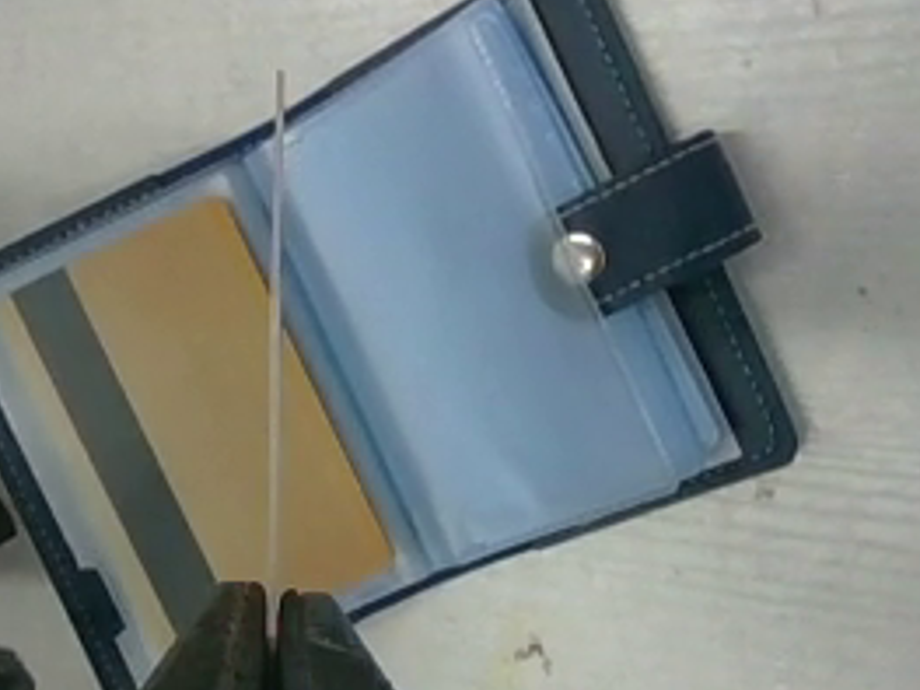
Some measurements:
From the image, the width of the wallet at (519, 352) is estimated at 10 cm.
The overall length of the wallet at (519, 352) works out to 16 cm.
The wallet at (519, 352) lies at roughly 26 cm from the camera.
